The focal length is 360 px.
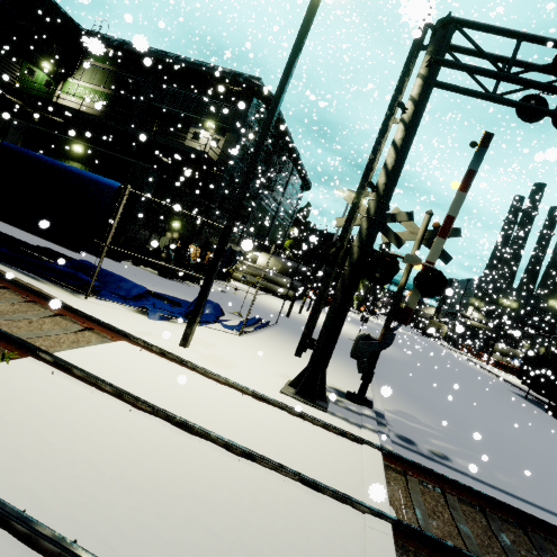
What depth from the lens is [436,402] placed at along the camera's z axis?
45.3ft

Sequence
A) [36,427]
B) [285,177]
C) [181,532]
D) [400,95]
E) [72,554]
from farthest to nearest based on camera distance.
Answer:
[285,177]
[400,95]
[36,427]
[181,532]
[72,554]

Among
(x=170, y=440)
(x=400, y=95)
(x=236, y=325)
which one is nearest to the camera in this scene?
(x=170, y=440)

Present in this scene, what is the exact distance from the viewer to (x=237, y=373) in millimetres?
7926

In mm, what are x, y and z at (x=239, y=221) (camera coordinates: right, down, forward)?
(-3497, -5223, 32822)

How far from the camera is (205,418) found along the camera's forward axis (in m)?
5.41

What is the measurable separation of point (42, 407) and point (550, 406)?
28664 millimetres

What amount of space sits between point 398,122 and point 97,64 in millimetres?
30655

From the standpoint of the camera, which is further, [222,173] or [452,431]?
[222,173]

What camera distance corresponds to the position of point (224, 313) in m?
14.5

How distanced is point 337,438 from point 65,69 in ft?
117

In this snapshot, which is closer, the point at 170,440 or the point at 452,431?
the point at 170,440

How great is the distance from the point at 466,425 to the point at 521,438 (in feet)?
10.4

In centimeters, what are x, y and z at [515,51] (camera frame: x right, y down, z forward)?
(487, -465, 702)

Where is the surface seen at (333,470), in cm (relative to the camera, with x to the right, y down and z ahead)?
(81, 277, 520)

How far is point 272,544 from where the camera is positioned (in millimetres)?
3456

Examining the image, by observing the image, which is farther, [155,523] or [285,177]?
[285,177]

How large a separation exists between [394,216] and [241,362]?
5.04m

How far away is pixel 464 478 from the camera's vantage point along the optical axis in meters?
7.37

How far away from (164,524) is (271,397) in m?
4.05

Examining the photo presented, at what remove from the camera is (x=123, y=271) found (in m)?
16.3

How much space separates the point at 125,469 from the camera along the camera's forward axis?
3.75 m

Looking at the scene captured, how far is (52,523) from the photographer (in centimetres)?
290
